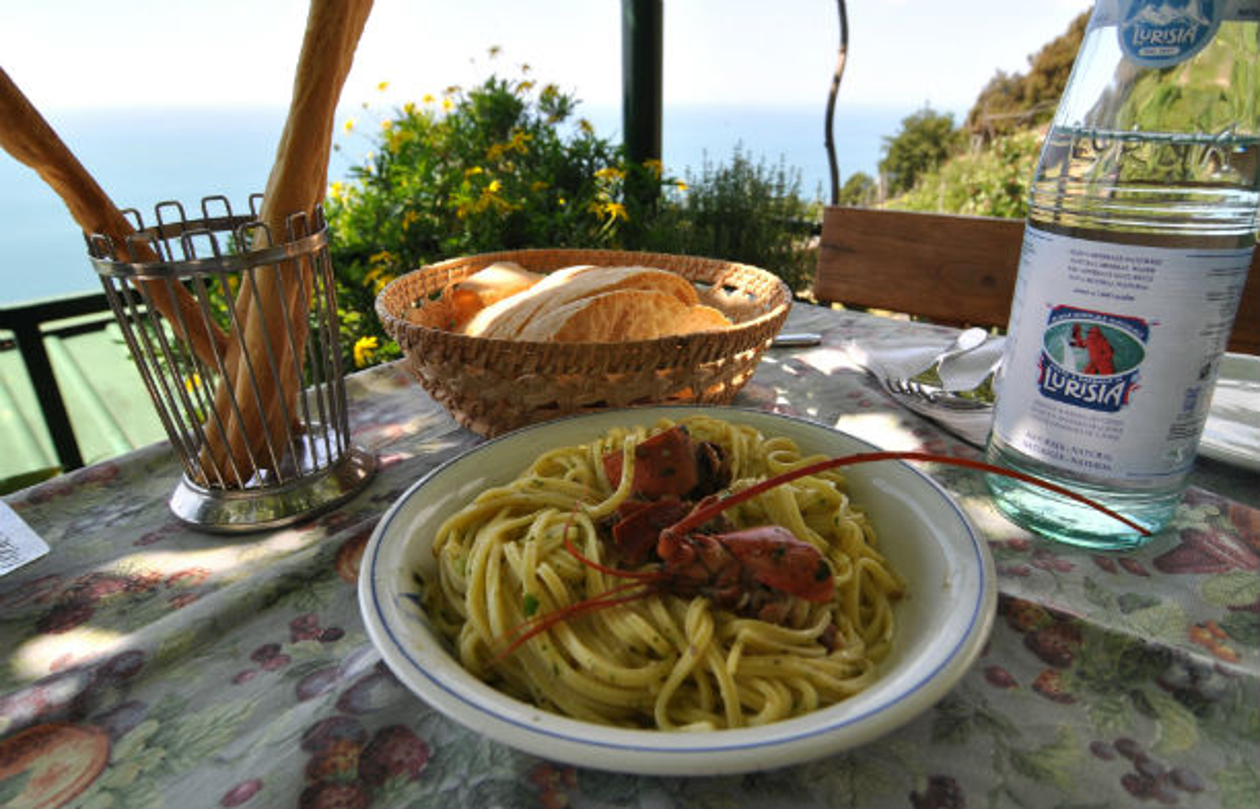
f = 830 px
3D distance between the point at <1098, 176> and the point at <1088, 554> (millimetres) ... 184
the wire basket holder at <235, 365> vs the point at <1090, 309> closest ... point at <1090, 309>
the woven wicker basket at <579, 369> camera depth (millimetres) ... 424
lens-to-plate of spaghetti at <680, 591> distance (millimetres) ... 313
